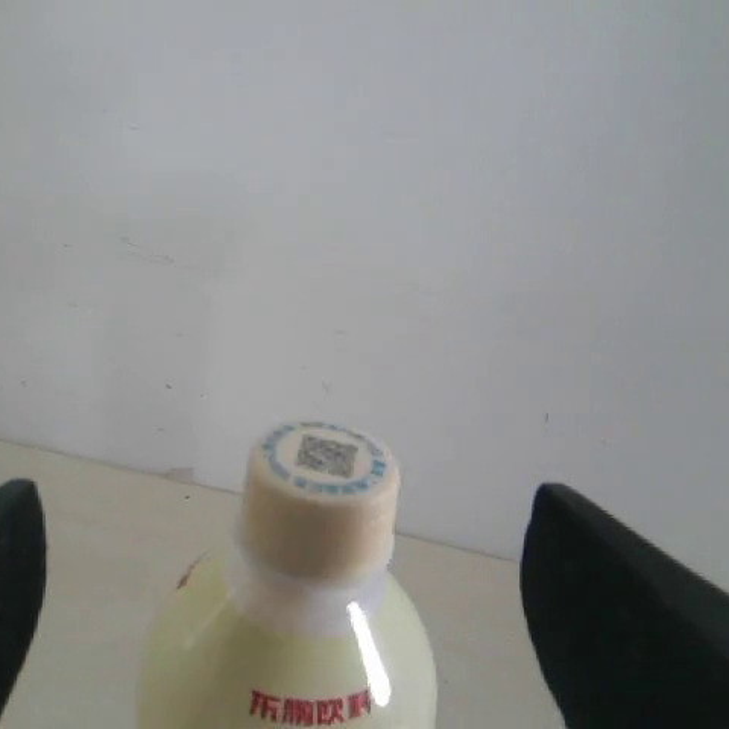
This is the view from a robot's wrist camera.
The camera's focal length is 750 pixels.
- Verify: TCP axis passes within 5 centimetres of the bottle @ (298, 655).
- yes
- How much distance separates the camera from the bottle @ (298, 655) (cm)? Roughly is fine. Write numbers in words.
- fourteen centimetres
